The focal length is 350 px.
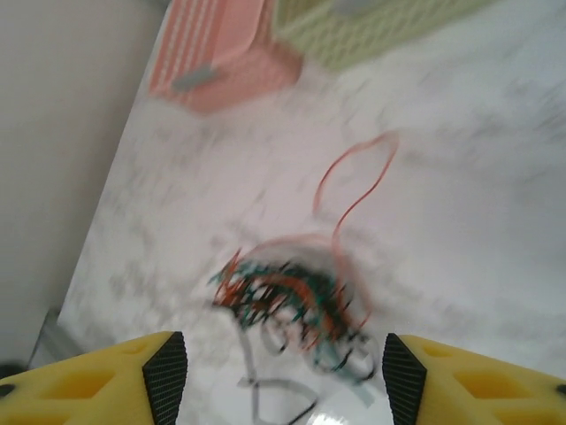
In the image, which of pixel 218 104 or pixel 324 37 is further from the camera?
pixel 218 104

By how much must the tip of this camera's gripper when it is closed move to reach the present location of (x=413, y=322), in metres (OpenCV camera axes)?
(0.092, 0.041, 0.155)

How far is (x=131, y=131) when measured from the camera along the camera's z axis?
0.691 metres

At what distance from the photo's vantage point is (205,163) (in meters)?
0.483

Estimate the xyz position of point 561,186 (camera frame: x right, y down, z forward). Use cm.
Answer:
(17.2, -1.8, 21.4)

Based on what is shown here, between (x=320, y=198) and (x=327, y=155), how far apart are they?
45 millimetres

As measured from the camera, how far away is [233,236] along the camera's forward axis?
0.400 meters

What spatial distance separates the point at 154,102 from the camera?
25.91 inches

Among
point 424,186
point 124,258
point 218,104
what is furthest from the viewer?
point 124,258

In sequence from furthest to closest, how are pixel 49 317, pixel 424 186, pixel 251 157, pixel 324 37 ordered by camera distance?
pixel 49 317, pixel 251 157, pixel 324 37, pixel 424 186

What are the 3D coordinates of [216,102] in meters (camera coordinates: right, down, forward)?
(-0.090, -0.153, 0.470)

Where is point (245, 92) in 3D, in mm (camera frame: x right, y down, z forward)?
(-47, -154, 438)

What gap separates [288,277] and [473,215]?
0.458 ft

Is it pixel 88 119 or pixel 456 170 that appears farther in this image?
pixel 88 119

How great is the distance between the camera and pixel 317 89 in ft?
1.244

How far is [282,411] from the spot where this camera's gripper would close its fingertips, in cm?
24.1

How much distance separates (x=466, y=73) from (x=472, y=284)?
165 mm

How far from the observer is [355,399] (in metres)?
0.258

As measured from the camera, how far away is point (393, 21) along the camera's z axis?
29.5 centimetres

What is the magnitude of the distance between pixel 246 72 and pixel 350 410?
1.132ft

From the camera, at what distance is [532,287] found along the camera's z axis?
20.9cm

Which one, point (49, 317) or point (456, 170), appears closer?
point (456, 170)

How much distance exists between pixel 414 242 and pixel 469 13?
0.196 meters

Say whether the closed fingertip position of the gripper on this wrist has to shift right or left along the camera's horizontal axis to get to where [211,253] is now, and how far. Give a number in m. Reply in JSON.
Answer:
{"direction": "left", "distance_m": 0.085}

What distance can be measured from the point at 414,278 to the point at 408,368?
0.193 metres

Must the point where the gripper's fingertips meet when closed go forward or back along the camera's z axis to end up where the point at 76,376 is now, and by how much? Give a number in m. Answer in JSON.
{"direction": "back", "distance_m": 0.023}

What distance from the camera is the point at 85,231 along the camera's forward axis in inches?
28.86
